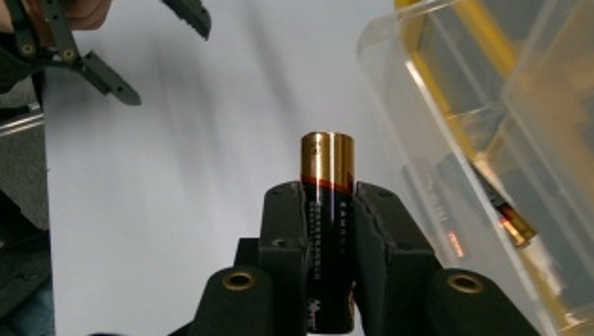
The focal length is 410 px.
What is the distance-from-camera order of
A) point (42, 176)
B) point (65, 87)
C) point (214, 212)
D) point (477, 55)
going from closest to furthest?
point (477, 55), point (214, 212), point (65, 87), point (42, 176)

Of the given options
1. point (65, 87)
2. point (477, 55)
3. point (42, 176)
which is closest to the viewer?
point (477, 55)

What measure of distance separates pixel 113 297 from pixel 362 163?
22.3 cm

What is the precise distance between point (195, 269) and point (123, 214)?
0.273 ft

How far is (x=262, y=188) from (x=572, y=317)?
0.226m

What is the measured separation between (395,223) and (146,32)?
16.93 inches

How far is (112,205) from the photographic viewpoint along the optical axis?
1.137 ft

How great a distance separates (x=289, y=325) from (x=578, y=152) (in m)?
0.181

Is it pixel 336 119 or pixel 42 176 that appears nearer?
pixel 336 119

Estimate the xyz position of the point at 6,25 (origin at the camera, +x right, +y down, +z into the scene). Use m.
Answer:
(-0.210, -0.103, 0.293)

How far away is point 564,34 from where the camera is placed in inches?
6.48

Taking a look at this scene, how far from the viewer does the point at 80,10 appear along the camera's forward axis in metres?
0.300

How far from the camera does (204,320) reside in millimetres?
58

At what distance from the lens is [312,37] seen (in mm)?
411

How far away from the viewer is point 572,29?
6.29 inches

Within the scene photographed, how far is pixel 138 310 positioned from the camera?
30.2cm

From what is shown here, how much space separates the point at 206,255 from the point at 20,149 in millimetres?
1061

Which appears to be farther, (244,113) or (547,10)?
(244,113)

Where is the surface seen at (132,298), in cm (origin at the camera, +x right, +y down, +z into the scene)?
(-12.6, 10.1, 30.6)

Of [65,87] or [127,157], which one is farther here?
[65,87]

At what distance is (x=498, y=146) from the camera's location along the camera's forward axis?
26.1cm

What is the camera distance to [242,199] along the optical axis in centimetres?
33.7

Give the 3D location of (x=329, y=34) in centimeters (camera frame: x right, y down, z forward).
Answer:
(3.1, -13.0, 41.0)
